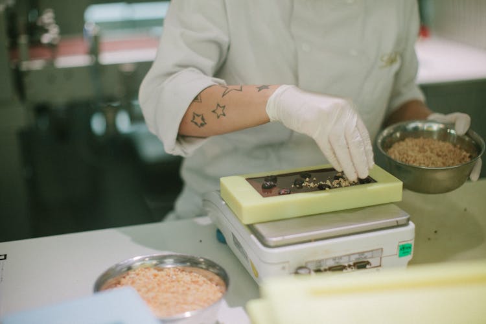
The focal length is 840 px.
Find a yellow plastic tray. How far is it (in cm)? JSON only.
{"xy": [305, 201], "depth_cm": 118.5}
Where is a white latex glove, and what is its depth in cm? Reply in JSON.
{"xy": [326, 127], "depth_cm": 124.4}
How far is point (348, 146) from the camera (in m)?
1.249
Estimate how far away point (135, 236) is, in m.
1.365
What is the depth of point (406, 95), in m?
1.641
